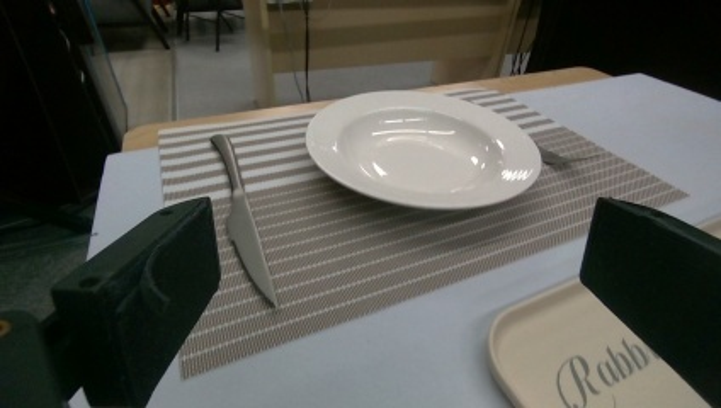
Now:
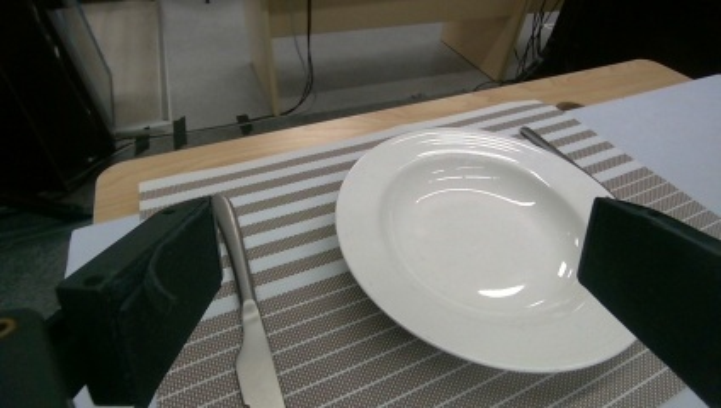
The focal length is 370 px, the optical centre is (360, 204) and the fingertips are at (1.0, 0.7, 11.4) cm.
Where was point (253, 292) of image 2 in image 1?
[242, 186]
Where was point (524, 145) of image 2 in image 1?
[450, 99]
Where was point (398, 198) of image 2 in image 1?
[355, 132]
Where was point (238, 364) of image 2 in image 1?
[228, 222]
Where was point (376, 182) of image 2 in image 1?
[338, 119]
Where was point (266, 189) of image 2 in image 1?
[257, 134]
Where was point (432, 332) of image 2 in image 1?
[380, 193]
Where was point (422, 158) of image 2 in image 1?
[373, 108]
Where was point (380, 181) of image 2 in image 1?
[341, 119]
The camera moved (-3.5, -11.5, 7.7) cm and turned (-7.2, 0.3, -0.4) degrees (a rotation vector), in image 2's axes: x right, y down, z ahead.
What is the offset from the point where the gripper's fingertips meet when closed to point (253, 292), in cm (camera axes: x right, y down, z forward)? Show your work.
Match in image 1: (242, 186)
Lens distortion: small
With the camera's turn undone = (242, 186) rotated by (7.2, -0.3, 0.4) degrees = (238, 138)
Disparity in y = 138 − 292 = -154 px
Pixels from centre = 138 − 204 = -66 px
Depth = (focal length × move down − pixels from centre × move ahead) ÷ disparity = (370 × (-11.5) − (-66) × 7.7) ÷ (-154) = (-4255 − (-508.2)) ÷ (-154) = -3746.8 ÷ (-154) = 24.3 cm
Right of the camera = (x − centre x) × depth ÷ focal length = (253 − 360) × 24.3 ÷ 370 = -7.0 cm
Down from the camera = (y − centre y) × depth ÷ focal length = (292 − 204) × 24.3 ÷ 370 = 5.8 cm
From the fingertips = (right, down, depth) − fingertips = (-7.0, 5.8, 24.3) − (1.0, 0.7, 11.4) = (-8.0, 5.1, 12.9) cm
Between the fingers? no
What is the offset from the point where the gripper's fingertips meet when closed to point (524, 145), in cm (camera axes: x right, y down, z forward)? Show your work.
Match in image 1: (450, 99)
Lens distortion: small
With the camera's turn undone = (450, 99) rotated by (7.2, -0.3, 0.4) degrees = (453, 47)
Disparity in y = 47 − 145 = -98 px
Pixels from centre = 47 − 204 = -157 px
Depth = (focal length × move down − pixels from centre × move ahead) ÷ disparity = (370 × (-11.5) − (-157) × 7.7) ÷ (-98) = (-4255 − (-1208.9)) ÷ (-98) = -3046.1 ÷ (-98) = 31.1 cm
Right of the camera = (x − centre x) × depth ÷ focal length = (524 − 360) × 31.1 ÷ 370 = 13.8 cm
Down from the camera = (y − centre y) × depth ÷ focal length = (145 − 204) × 31.1 ÷ 370 = -5.0 cm
From the fingertips = (right, down, depth) − fingertips = (13.8, -5.0, 31.1) − (1.0, 0.7, 11.4) = (12.8, -5.7, 19.7) cm
Between the fingers? no
